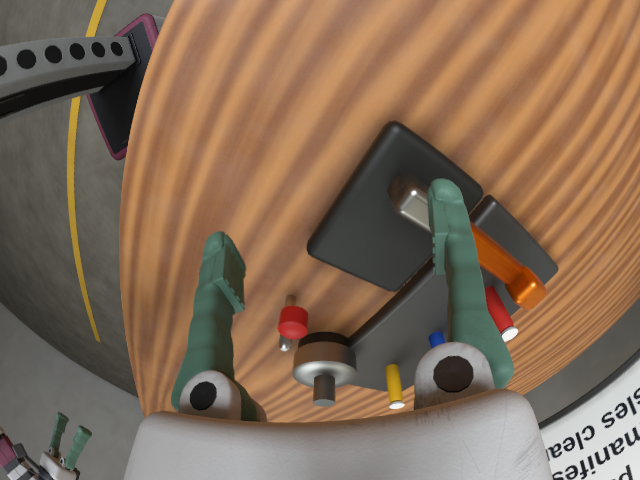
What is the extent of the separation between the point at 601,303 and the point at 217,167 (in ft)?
3.062

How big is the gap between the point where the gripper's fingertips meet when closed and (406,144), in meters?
0.145

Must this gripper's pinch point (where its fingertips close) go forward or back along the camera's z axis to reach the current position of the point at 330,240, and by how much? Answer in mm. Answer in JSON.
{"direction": "forward", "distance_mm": 156}

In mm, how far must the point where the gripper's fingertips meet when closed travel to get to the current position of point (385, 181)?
138

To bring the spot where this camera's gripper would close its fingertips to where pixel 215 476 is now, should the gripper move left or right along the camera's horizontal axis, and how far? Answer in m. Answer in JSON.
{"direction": "left", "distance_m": 0.023}

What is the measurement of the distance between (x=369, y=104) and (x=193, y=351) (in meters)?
0.248

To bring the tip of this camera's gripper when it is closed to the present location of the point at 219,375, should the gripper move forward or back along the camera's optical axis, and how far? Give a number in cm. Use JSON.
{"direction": "back", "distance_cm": 7.1}

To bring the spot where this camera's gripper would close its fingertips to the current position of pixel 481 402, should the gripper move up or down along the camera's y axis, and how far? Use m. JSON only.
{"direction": "down", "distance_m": 0.033}

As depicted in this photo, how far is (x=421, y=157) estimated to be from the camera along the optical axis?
0.234 m

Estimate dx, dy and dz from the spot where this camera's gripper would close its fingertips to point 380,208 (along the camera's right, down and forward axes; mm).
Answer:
(57, -26, 131)

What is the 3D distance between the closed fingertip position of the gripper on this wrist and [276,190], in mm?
172

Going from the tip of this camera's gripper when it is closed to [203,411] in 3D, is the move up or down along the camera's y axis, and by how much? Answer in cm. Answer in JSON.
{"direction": "down", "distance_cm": 5.1}

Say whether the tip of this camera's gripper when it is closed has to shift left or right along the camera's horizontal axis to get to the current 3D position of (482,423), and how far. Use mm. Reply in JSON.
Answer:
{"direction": "right", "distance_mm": 21}

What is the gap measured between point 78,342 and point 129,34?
3.598 meters

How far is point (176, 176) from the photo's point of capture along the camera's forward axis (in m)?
0.281

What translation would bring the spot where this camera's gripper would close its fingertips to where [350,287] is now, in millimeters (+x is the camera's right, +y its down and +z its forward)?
(39, 73, 237)

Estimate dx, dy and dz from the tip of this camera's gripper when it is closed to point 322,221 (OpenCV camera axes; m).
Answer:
(-0.002, -0.014, 0.155)

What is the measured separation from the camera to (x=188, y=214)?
0.311 m

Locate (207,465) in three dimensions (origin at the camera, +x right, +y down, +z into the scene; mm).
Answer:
(-21, 42, 34)

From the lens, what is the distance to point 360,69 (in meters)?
0.215
